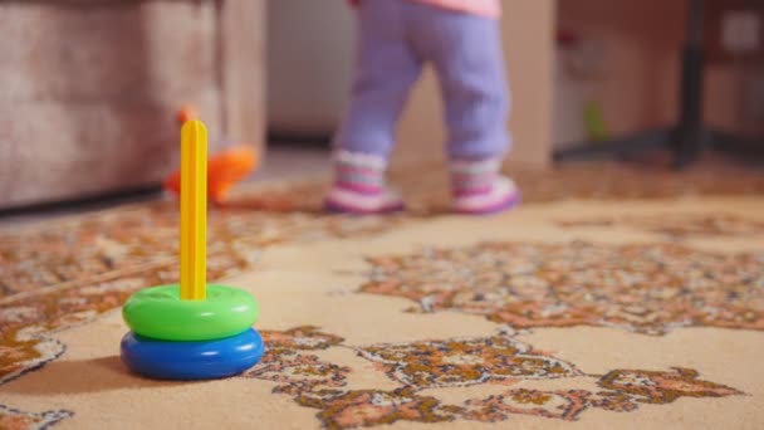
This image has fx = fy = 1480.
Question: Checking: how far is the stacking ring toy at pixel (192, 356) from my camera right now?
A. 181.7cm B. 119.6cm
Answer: B.

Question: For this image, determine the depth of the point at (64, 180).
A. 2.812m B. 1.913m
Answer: B.

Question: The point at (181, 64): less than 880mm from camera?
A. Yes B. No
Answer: B.

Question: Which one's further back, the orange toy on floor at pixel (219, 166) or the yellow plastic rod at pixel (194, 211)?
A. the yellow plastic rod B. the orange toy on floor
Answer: B.

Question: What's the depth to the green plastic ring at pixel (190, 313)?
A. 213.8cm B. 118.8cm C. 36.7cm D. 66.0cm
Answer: B.

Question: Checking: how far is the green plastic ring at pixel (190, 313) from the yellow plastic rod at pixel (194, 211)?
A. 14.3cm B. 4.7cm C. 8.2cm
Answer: C.

